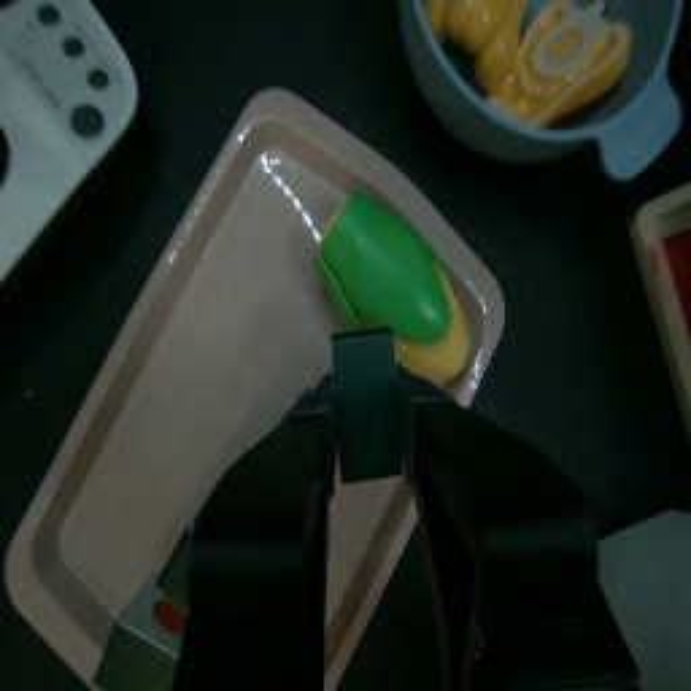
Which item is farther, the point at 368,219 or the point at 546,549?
the point at 368,219

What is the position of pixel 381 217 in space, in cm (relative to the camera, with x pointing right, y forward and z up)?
(1.4, 18.1, 4.1)

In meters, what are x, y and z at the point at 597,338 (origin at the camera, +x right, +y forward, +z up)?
(0.131, 0.221, 0.002)

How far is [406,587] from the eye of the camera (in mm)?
207

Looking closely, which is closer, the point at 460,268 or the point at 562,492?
the point at 562,492

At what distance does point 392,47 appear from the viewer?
0.220 metres

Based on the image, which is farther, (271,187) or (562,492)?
(271,187)

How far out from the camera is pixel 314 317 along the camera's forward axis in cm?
20.8

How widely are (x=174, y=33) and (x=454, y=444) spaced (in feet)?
0.690

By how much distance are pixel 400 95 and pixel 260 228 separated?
0.089 meters

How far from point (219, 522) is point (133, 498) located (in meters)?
0.149

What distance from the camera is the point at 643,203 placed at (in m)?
0.227

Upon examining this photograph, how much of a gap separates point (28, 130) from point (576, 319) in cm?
26.1

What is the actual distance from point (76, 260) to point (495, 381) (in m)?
0.211

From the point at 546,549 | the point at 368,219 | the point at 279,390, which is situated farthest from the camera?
the point at 279,390

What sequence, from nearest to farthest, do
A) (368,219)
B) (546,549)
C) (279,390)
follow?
1. (546,549)
2. (368,219)
3. (279,390)

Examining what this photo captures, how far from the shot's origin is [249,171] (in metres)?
0.209

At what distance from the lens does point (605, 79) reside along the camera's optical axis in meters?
0.187

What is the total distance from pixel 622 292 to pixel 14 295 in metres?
0.304

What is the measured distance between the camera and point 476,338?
0.208m

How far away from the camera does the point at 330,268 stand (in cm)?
17.8

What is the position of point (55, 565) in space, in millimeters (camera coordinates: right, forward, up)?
(-134, 191, -76)

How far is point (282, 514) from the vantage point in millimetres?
76
